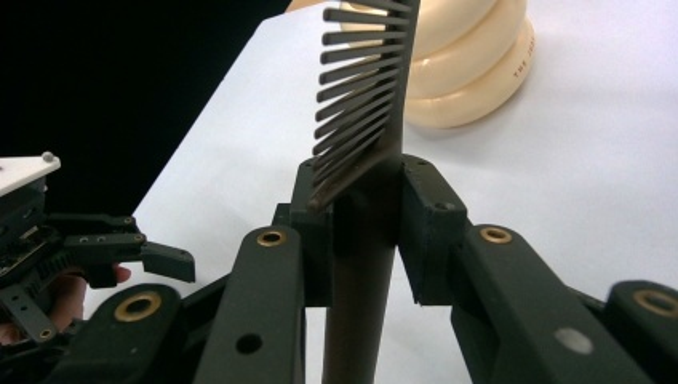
camera depth of the spot at [531, 98] (millimeters) = 219
deeper object, the spot at [538, 141] vs the spot at [437, 191] = spot at [538, 141]
farther-by the spot at [443, 101] vs the spot at [379, 151] (millimeters) = 130
nearer to lens (the spot at [398, 237] / the spot at [667, 144]) = spot at [398, 237]
